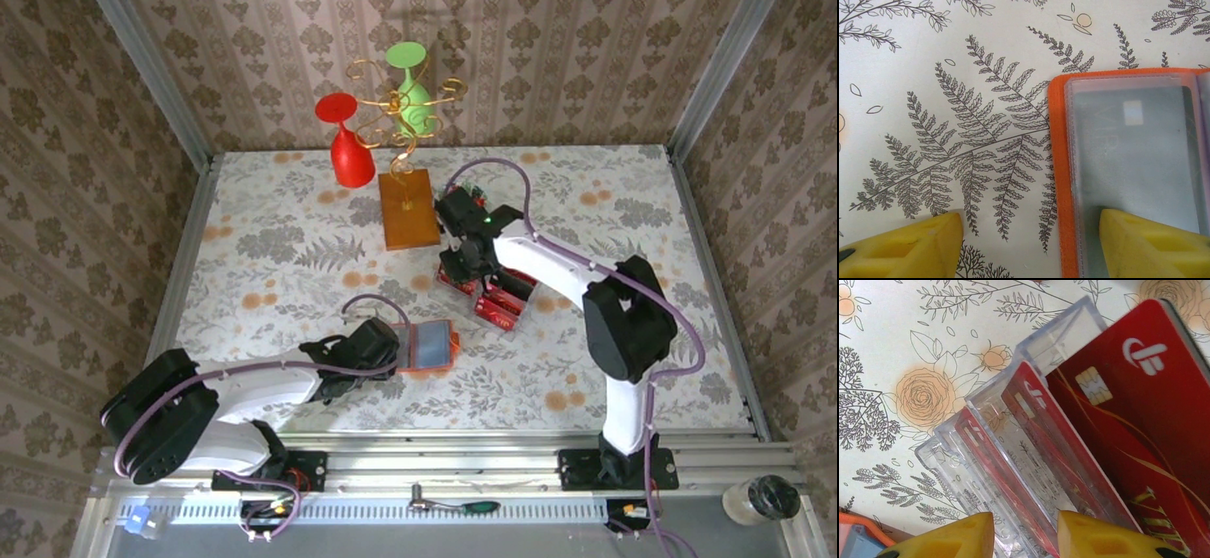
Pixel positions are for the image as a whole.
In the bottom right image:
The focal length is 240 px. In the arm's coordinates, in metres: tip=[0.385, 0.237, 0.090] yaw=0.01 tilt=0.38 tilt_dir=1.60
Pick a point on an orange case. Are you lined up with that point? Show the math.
Orange case: at (846, 530)
Going straight down, the gripper lands at: (1025, 475)
Error right in the image ~ -0.124 m
Error up in the image ~ -0.037 m
Image right, in the arm's axes = (cos(yaw), sin(yaw)) = (cos(0.01), sin(0.01)) = (1.000, 0.010)
Image up, in the arm's axes = (-sin(yaw), cos(yaw)) = (-0.010, 1.000)
Move = error right * image right + error up * image up = -0.124 * (1.000, 0.010) + (-0.037) * (-0.010, 1.000) = (-0.124, -0.038) m
Goal = tip + move = (0.385, 0.237) + (-0.124, -0.038) = (0.261, 0.199) m
Length of the move = sqrt((-0.124)**2 + (-0.038)**2) = 0.130 m
Lined up (within 0.02 m)? 0.130 >= 0.02, so no
